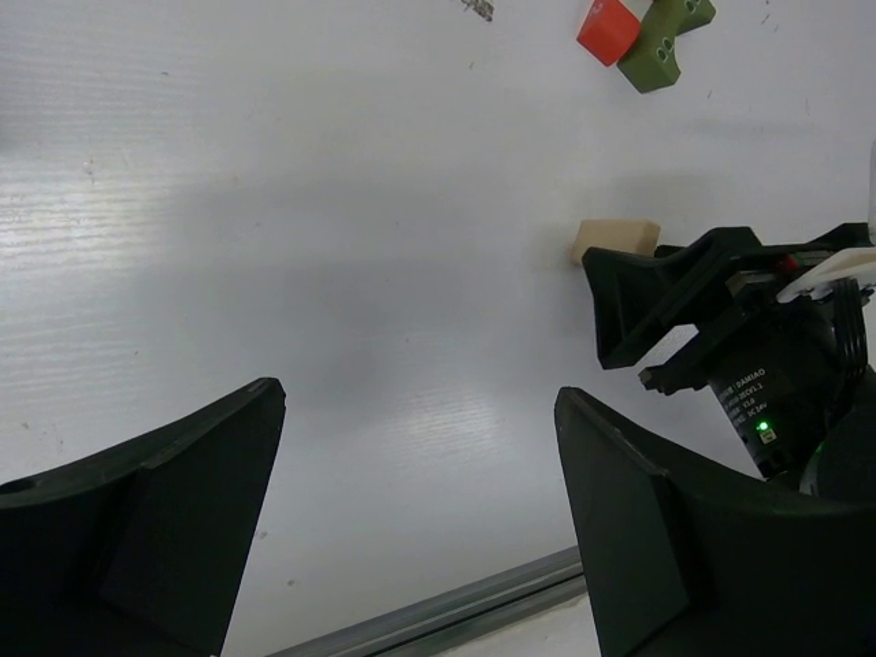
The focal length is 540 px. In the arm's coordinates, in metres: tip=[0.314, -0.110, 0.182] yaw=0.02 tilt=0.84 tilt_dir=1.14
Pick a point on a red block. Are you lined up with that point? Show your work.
Red block: at (609, 33)
Where the gripper would land if lowered vertically: (296, 321)
Gap right in the image ≈ 0.197 m
Gap up in the image ≈ 0.178 m
Image right, in the arm's axes = (cos(yaw), sin(yaw)) = (cos(0.02), sin(0.02)) = (1.000, 0.020)
Image up, in the arm's axes = (-sin(yaw), cos(yaw)) = (-0.020, 1.000)
Move = gap right · image right + gap up · image up = 0.197 · (1.000, 0.020) + 0.178 · (-0.020, 1.000) = (0.193, 0.182) m
Goal = tip + move = (0.314, -0.110) + (0.193, 0.182) = (0.507, 0.072) m
Distance to move = √(0.193² + 0.182²) = 0.265 m
Lined up (within 0.02 m)? 0.265 ≥ 0.02, so no
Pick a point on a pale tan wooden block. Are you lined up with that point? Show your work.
Pale tan wooden block: at (631, 236)
Where the gripper would land if lowered vertically: (296, 321)
Gap right in the image ≈ 0.196 m
Gap up in the image ≈ 0.050 m
Image right, in the arm's axes = (cos(yaw), sin(yaw)) = (cos(0.02), sin(0.02)) = (1.000, 0.020)
Image up, in the arm's axes = (-sin(yaw), cos(yaw)) = (-0.020, 1.000)
Move = gap right · image right + gap up · image up = 0.196 · (1.000, 0.020) + 0.050 · (-0.020, 1.000) = (0.195, 0.054) m
Goal = tip + move = (0.314, -0.110) + (0.195, 0.054) = (0.509, -0.056) m
Distance to move = √(0.195² + 0.054²) = 0.202 m
Lined up (within 0.02 m)? 0.202 ≥ 0.02, so no
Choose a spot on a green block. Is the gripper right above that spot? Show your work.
Green block: at (649, 65)
Where the gripper would land if lowered vertically: (296, 321)
Gap right in the image ≈ 0.223 m
Gap up in the image ≈ 0.161 m
Image right, in the arm's axes = (cos(yaw), sin(yaw)) = (cos(0.02), sin(0.02)) = (1.000, 0.020)
Image up, in the arm's axes = (-sin(yaw), cos(yaw)) = (-0.020, 1.000)
Move = gap right · image right + gap up · image up = 0.223 · (1.000, 0.020) + 0.161 · (-0.020, 1.000) = (0.220, 0.165) m
Goal = tip + move = (0.314, -0.110) + (0.220, 0.165) = (0.534, 0.055) m
Distance to move = √(0.220² + 0.165²) = 0.275 m
Lined up (within 0.02 m)? 0.275 ≥ 0.02, so no
